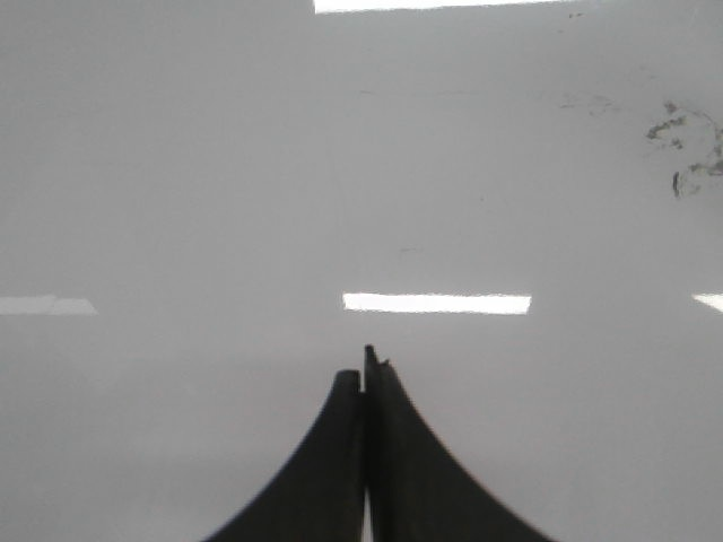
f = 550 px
The bare whiteboard at column 171, row 202 lies ahead of the gripper tips, along the gripper axis, by 236 mm.
Compared with the jaws, the bare whiteboard at column 171, row 202 is off to the left.
